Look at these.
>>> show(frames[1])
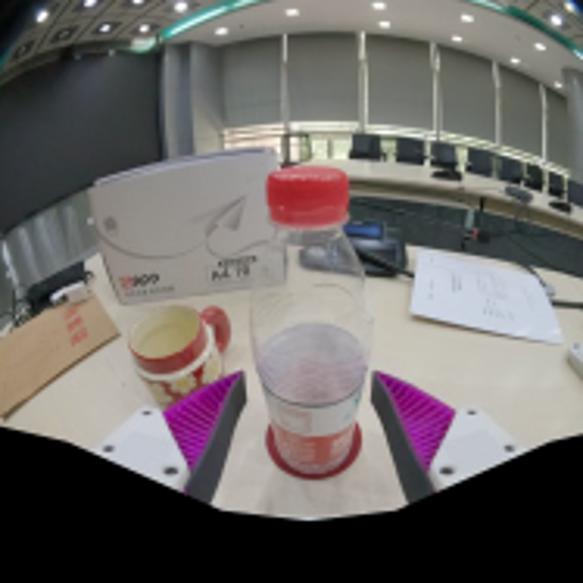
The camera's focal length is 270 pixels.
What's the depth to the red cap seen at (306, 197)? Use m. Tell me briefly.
The depth is 0.09 m.
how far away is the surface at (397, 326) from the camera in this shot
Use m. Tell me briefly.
Its depth is about 0.36 m.
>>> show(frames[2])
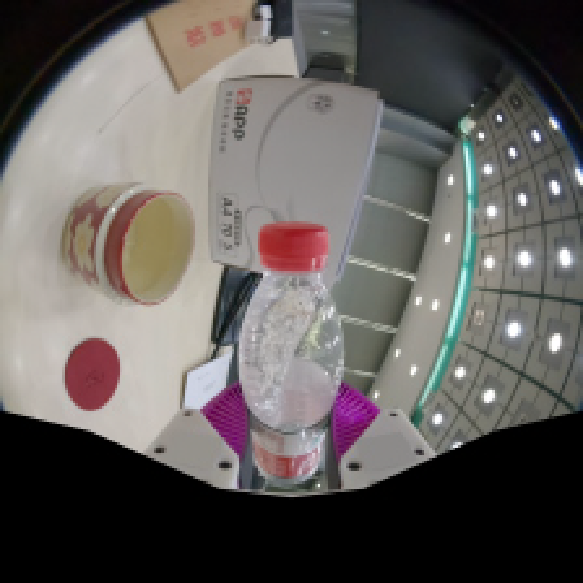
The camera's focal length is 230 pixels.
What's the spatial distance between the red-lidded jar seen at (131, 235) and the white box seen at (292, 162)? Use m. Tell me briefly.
Roughly 0.22 m in a straight line.
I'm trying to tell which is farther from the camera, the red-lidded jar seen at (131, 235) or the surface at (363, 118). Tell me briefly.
Farther: the surface at (363, 118)
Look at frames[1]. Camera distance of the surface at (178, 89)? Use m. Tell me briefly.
The depth is 3.23 m.
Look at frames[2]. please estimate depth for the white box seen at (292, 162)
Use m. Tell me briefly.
Maybe 0.25 m.
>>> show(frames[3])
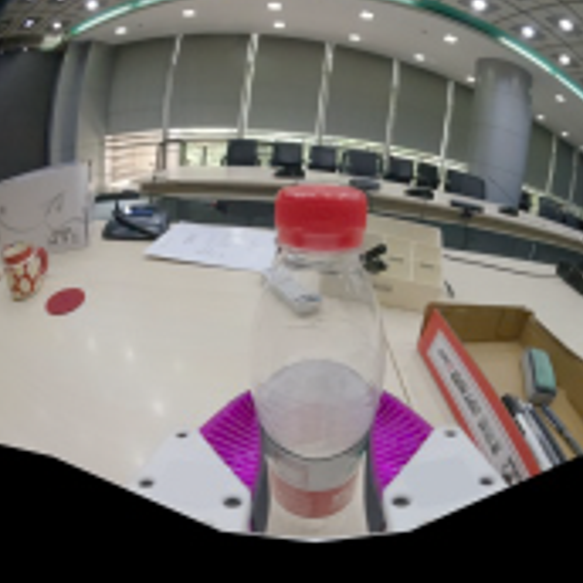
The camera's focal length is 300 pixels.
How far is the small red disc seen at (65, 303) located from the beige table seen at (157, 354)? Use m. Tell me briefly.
Around 0.25 m.
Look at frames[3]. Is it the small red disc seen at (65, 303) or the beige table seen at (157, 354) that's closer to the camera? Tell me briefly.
The beige table, by the look of it.
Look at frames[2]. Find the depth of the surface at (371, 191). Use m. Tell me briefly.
The camera is 4.43 m from the surface at (371, 191).
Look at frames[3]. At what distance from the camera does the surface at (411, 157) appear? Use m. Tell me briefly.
Estimated at 5.17 m.
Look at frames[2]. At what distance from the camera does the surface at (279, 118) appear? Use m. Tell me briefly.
Somewhere near 0.22 m.
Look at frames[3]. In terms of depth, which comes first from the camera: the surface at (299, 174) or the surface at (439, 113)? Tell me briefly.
The surface at (299, 174) is the nearer one.
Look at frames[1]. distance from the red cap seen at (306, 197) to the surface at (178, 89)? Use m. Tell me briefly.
Around 4.91 m.
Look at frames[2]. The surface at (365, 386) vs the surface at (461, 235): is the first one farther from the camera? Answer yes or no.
yes
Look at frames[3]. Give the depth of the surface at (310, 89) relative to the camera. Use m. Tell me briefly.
Estimated at 4.34 m.
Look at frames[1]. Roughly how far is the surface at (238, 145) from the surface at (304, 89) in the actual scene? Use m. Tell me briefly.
About 1.65 m.
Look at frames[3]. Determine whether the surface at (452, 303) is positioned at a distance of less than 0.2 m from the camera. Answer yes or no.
no
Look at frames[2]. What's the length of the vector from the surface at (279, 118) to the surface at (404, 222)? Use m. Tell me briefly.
Looks like 5.11 m.
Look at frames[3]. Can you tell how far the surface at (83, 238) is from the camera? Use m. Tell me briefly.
About 0.62 m.
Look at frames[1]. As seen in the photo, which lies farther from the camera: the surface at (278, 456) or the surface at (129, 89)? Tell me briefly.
Farther: the surface at (129, 89)
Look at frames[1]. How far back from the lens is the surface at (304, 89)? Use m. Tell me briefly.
Close to 3.83 m.
